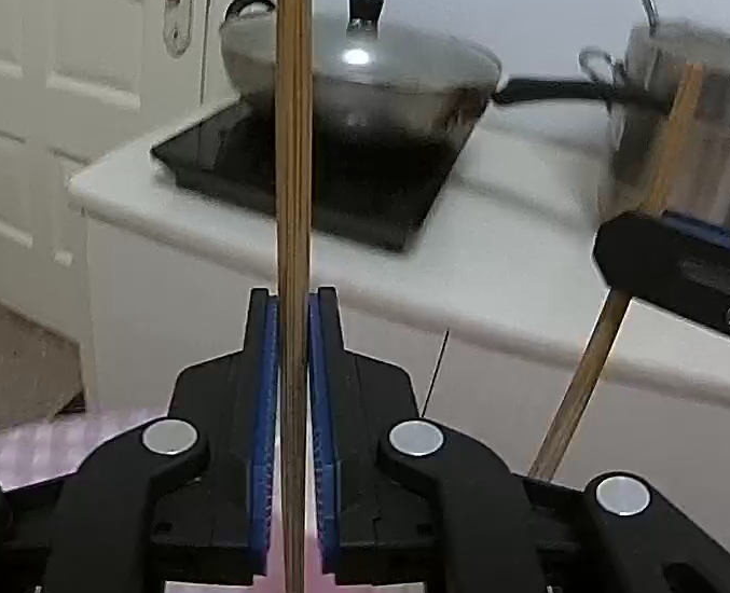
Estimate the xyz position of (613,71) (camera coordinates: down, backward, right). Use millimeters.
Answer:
(-226, -652, 270)

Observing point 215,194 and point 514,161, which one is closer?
point 215,194

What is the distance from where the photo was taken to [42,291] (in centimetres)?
147.0

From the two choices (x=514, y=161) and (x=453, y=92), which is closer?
(x=453, y=92)

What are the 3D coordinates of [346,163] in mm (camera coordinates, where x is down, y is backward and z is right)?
(-135, -669, -18)

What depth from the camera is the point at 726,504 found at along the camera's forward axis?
0.56m

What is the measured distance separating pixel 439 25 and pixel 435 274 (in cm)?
46.5

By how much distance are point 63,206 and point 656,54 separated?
118.1 centimetres

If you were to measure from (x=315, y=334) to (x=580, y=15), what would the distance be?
865mm

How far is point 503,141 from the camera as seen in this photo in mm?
916

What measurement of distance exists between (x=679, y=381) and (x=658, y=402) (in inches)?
1.04

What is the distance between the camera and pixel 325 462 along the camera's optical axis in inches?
3.29

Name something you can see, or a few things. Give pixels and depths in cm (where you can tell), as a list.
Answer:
- white counter [515, 276]: 61.4 cm
- lidded wok [365, 71]
- wooden chopstick [294, 82]
- black induction hob [368, 189]: 63.1 cm

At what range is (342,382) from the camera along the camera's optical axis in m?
0.10

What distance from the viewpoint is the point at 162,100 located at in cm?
109.0

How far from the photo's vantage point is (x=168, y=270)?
0.62 metres

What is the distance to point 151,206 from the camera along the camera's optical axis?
2.006 ft

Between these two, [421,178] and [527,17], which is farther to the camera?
[527,17]
